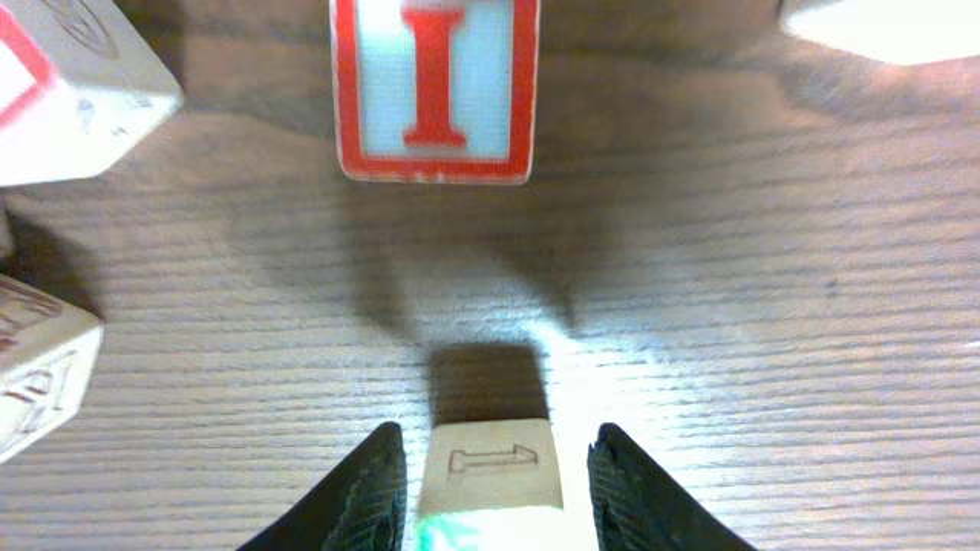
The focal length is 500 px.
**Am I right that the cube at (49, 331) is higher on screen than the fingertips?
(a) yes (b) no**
(a) yes

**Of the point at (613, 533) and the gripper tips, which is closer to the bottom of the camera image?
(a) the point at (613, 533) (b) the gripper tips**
(a) the point at (613, 533)

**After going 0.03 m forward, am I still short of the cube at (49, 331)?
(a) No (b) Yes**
(a) No

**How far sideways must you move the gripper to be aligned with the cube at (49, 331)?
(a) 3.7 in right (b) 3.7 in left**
(b) 3.7 in left

